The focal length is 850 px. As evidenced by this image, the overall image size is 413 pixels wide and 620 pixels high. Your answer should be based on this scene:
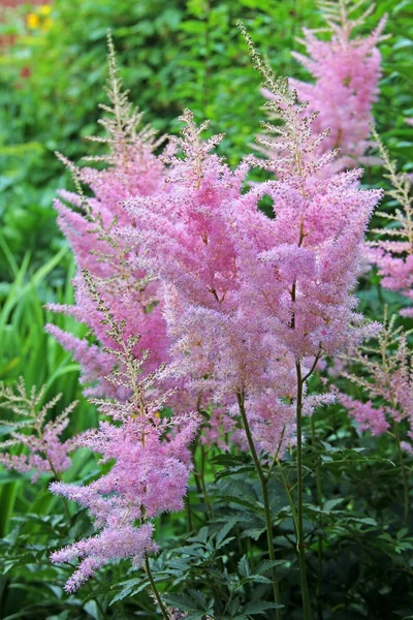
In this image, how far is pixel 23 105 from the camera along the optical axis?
9.43m

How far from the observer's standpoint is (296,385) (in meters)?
1.86

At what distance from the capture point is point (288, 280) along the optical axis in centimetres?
168

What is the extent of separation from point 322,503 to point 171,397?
605 millimetres

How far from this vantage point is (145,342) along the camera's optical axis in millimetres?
2180

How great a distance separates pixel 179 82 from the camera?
7027mm

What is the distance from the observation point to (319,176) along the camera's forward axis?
2.79m

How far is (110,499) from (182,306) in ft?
1.41

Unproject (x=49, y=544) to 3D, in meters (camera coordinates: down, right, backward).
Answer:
(0.66, -0.45, -2.42)

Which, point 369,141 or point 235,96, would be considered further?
point 235,96

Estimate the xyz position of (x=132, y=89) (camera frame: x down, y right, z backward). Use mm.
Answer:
(-2050, -687, -7930)

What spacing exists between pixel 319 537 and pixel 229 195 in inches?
42.1

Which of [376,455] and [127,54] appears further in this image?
[127,54]

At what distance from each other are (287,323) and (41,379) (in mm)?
2906

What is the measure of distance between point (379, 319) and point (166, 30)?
5750 millimetres

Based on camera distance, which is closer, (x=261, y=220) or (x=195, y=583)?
(x=261, y=220)

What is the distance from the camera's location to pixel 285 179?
1733mm

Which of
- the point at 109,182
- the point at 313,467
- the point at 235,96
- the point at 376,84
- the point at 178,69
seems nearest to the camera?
the point at 313,467

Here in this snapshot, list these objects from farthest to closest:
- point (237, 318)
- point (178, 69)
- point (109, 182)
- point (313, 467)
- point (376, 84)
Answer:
point (178, 69), point (376, 84), point (109, 182), point (313, 467), point (237, 318)

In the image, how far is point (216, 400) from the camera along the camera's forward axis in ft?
5.82

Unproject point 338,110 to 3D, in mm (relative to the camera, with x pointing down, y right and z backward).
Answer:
(-697, 460, -2977)

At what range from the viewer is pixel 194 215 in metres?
1.77

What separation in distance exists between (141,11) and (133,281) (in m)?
6.50
